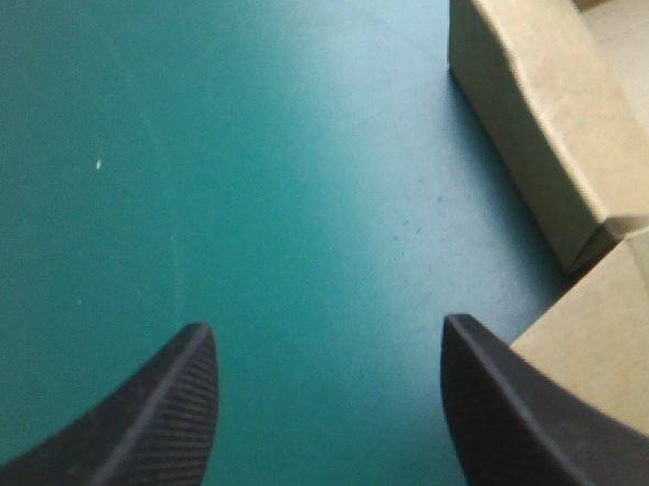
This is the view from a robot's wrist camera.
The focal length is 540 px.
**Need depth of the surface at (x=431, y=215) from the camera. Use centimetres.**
Roughly 37.5 centimetres from the viewpoint.

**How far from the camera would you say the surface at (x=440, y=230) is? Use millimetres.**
Estimated at 371 millimetres.

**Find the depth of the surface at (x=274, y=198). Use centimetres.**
Its depth is about 40.4 centimetres.

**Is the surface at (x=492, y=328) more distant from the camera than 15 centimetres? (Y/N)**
Y

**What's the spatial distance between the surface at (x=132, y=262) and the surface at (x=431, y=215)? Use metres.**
Somewhere around 0.225 metres.

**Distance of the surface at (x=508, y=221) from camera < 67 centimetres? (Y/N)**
Y

